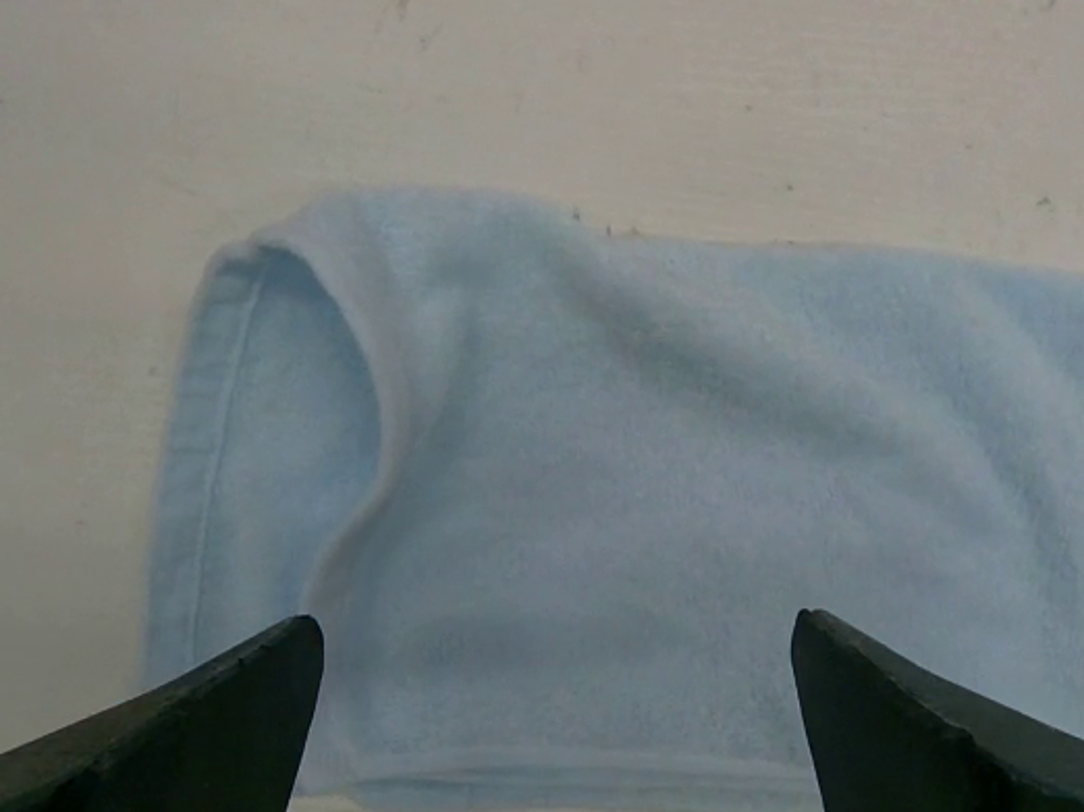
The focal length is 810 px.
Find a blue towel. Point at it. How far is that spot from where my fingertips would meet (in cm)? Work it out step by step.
Where the fingertips would meet: pixel (558, 624), depth ~ 14.8 cm
Blue towel: pixel (555, 464), depth ~ 24.4 cm
Ahead = object depth - fingertip depth = 24.4 - 14.8 = 9.6 cm
Right of the fingertips ~ -0.6 cm
Down from the fingertips ~ -3.2 cm
Straight-line distance = sqrt(ahead**2 + right**2 + down**2) = sqrt(9.6**2 + (-0.6)**2 + (-3.2)**2) = 10.1 cm
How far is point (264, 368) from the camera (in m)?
0.233
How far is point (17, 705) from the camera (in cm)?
22.5
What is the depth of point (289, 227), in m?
0.221
